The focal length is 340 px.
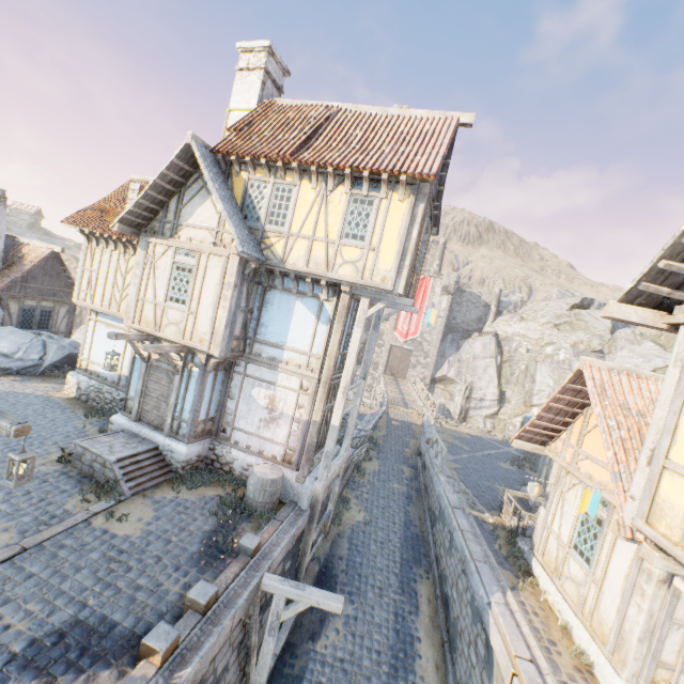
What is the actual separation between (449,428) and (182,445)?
19.5 m

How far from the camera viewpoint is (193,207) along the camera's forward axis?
424 inches

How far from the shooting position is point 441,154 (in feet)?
30.4

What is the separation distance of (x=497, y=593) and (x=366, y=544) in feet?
19.0

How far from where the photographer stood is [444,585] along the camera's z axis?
1153cm

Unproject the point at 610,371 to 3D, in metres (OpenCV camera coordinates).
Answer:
(6.45, 0.70, 8.20)

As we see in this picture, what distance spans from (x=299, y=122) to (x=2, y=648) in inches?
541

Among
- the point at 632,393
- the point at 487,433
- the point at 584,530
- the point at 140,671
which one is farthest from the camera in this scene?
the point at 487,433

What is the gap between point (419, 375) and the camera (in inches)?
1741

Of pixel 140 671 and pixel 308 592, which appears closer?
pixel 140 671

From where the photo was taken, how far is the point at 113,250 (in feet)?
43.5

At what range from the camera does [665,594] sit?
21.2ft

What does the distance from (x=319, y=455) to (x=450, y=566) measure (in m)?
5.66

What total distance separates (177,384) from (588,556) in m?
12.0

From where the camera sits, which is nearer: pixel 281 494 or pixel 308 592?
pixel 308 592

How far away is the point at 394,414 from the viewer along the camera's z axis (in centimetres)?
2572

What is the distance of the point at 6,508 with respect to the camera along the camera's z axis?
7730 millimetres

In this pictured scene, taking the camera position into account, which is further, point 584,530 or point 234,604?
point 584,530

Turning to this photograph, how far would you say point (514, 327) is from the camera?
4331cm

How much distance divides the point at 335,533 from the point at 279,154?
1351 centimetres

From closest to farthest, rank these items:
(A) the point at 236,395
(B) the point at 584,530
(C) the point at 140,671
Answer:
(C) the point at 140,671 < (B) the point at 584,530 < (A) the point at 236,395

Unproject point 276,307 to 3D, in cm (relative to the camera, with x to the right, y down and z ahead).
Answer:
(-209, -110, 1086)

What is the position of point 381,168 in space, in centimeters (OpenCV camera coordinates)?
(103, -457, 899)
